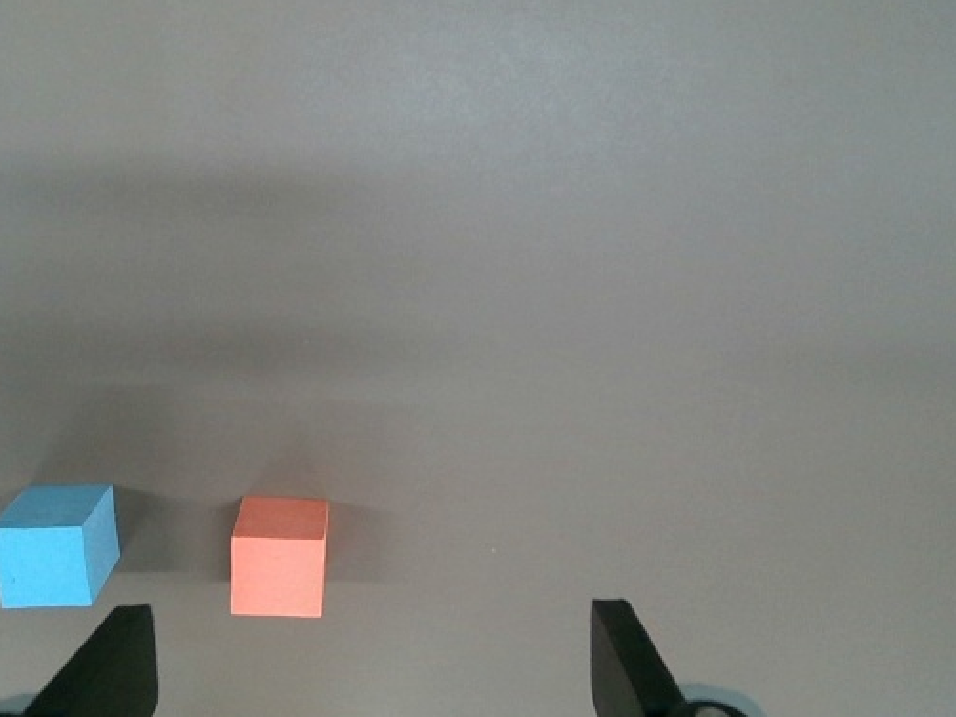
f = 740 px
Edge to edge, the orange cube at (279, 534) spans 6.2cm.
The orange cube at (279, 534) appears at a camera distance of 49.2cm.
